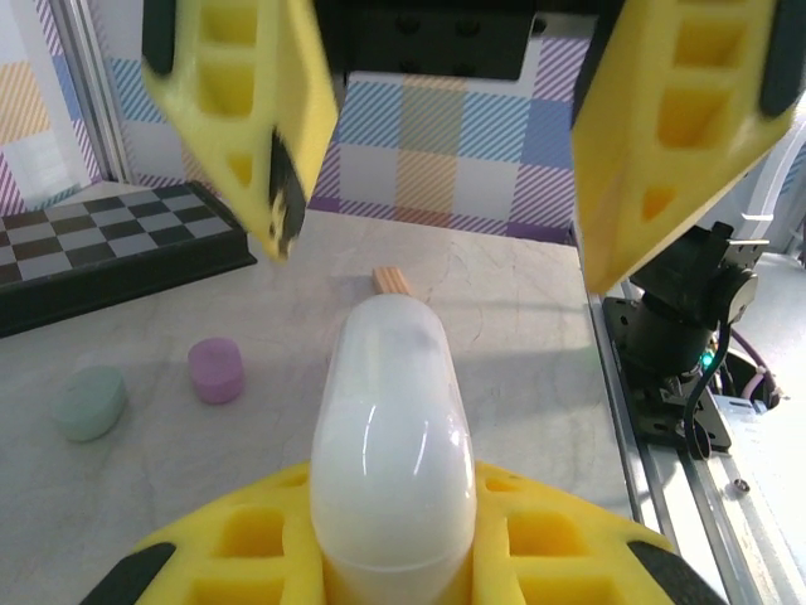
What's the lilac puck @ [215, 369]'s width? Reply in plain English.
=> I'd put it at 3.9 centimetres.
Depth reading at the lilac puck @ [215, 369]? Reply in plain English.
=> That's 38.7 centimetres.
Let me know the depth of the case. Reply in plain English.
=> Close to 5.8 centimetres.
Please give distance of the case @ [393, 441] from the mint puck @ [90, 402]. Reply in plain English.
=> Somewhere around 36.9 centimetres.
